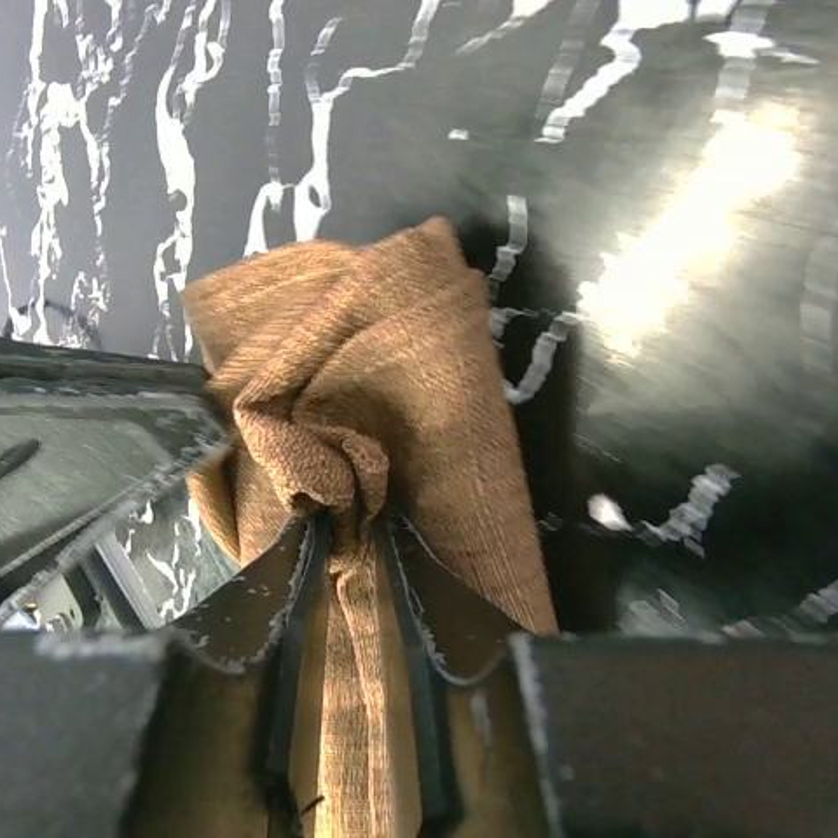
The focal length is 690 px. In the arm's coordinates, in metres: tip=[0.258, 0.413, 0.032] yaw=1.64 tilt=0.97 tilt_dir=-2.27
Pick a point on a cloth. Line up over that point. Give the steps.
Cloth: at (350, 357)
Where the gripper would land: (411, 493)
Gap right in the image ≈ 0.016 m, ignoring height (the point only appears left of the landing spot because of the viewpoint)
Gap up in the image ≈ 0.038 m
Image right, in the arm's axes = (cos(yaw), sin(yaw)) = (cos(1.64), sin(1.64)) = (-0.069, 0.998)
Image up, in the arm's axes = (-sin(yaw), cos(yaw)) = (-0.998, -0.069)
Move = gap right × image right + gap up × image up = 0.016 × (-0.069, 0.998) + 0.038 × (-0.998, -0.069) = (-0.039, 0.013) m
Goal = tip + move = (0.258, 0.413) + (-0.039, 0.013) = (0.219, 0.426) m
Distance to move = √((-0.039)² + 0.013²) = 0.041 m
Lined up to begin with (within 0.02 m)? 0.041 ≥ 0.02, so no
